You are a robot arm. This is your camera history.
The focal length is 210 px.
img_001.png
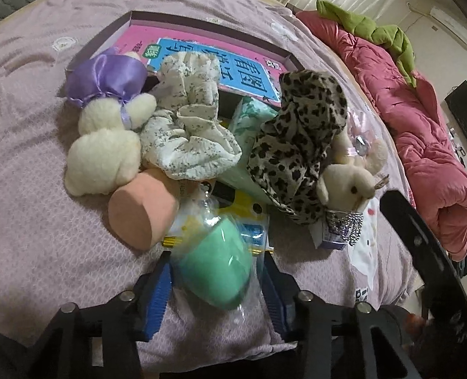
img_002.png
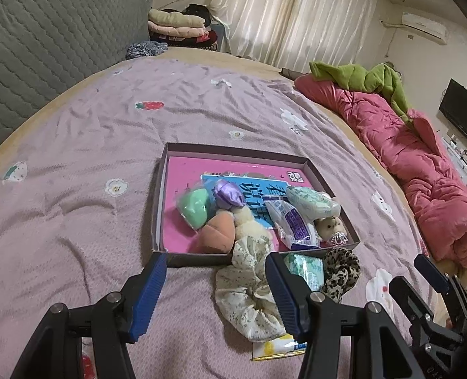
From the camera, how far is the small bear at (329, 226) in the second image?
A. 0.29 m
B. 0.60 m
A
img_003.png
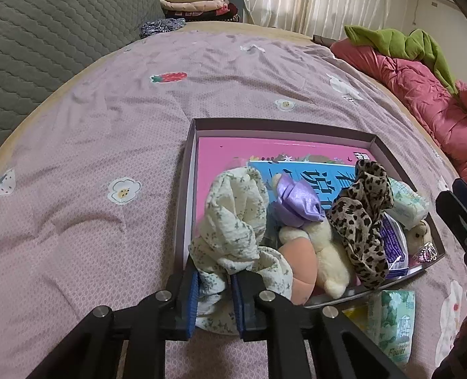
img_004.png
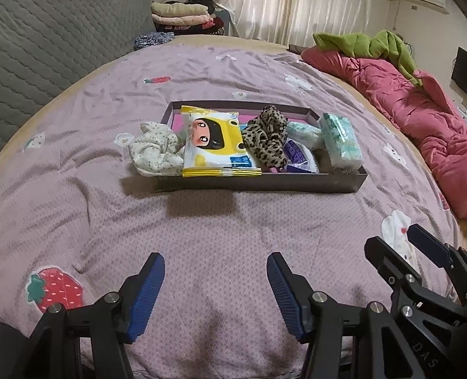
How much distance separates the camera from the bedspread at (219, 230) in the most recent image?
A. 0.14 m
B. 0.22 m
B
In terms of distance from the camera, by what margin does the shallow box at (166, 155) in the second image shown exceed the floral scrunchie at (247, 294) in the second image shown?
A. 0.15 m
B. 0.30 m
A
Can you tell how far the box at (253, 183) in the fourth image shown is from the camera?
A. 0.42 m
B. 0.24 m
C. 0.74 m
B
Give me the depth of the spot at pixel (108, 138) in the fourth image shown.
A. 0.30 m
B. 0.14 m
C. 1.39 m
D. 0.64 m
A
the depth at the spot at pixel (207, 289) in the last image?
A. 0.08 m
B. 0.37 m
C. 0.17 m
C
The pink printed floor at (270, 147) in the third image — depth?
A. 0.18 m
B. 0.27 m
B
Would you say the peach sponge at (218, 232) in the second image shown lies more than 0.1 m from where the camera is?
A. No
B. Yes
B
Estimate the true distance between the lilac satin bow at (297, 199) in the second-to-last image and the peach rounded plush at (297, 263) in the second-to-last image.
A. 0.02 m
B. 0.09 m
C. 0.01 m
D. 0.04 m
D
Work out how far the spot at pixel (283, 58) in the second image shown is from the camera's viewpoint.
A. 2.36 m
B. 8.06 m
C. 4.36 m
A
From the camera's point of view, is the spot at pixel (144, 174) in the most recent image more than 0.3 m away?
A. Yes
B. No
B
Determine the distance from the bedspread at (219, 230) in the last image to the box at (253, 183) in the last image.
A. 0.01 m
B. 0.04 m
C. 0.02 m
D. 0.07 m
D
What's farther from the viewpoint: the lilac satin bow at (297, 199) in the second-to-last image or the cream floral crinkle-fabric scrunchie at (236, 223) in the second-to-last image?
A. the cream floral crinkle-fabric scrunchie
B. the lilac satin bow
B
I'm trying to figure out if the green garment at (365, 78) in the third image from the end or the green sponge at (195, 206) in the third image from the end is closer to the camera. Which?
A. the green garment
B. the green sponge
B
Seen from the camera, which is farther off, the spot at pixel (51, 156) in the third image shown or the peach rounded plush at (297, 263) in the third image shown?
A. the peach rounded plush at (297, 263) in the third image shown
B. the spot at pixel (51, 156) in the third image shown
B
